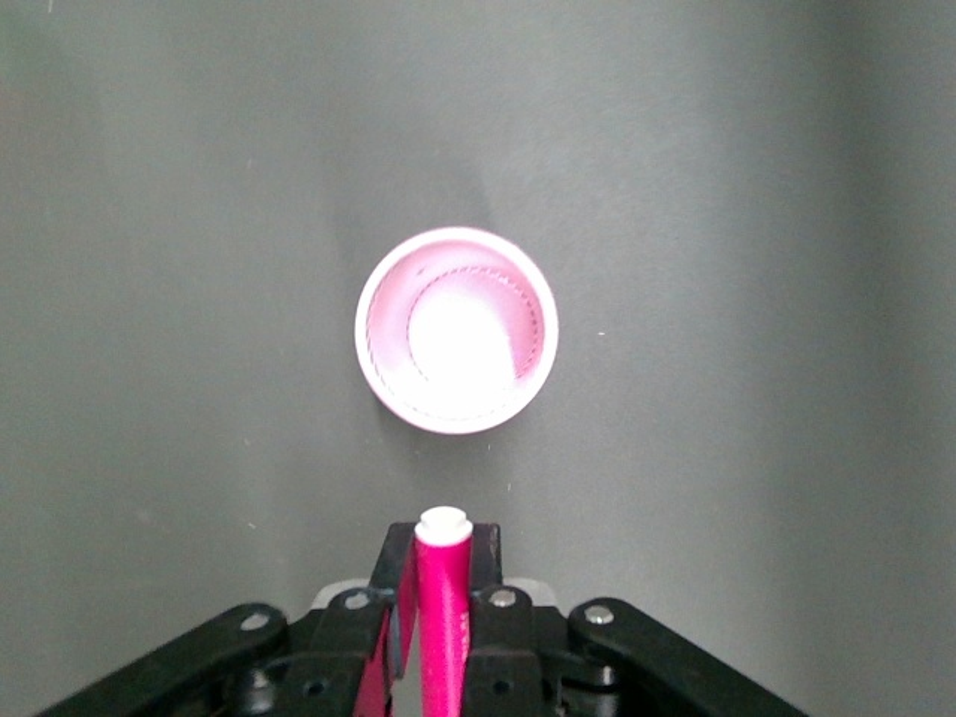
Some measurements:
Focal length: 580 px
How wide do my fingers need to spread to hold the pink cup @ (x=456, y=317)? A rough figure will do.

9 cm

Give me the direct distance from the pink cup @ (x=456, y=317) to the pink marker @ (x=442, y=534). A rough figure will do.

22 cm

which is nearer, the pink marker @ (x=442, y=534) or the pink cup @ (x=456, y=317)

the pink marker

